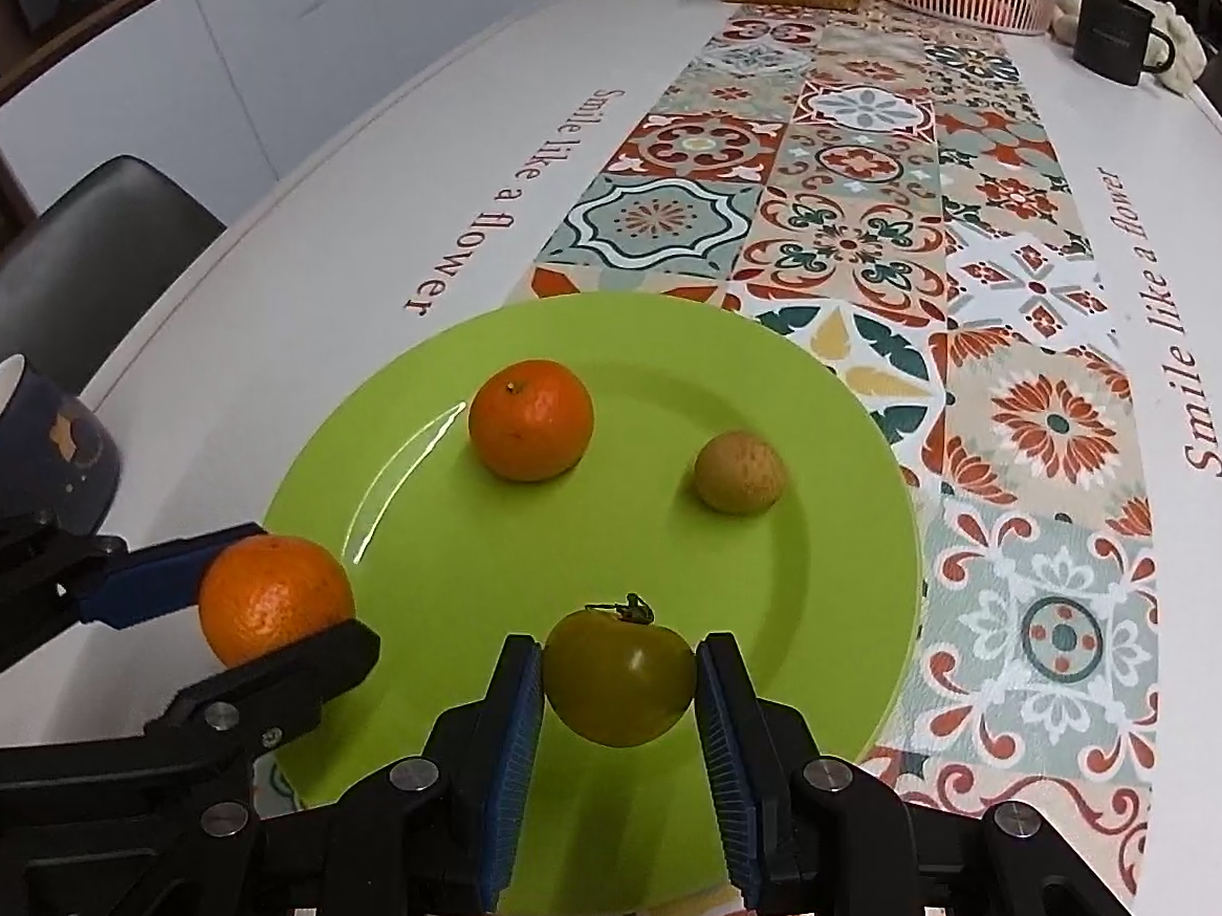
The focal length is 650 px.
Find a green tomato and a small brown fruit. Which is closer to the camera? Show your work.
Green tomato: pixel (620, 676), depth ≈ 10.7 cm
Small brown fruit: pixel (738, 472), depth ≈ 19.2 cm
Compare the depths: 10.7 < 19.2
Closer: green tomato
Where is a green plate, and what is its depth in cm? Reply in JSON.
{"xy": [862, 514], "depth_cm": 18.6}
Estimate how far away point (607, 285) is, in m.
0.291
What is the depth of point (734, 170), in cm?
34.0
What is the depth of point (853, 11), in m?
0.542
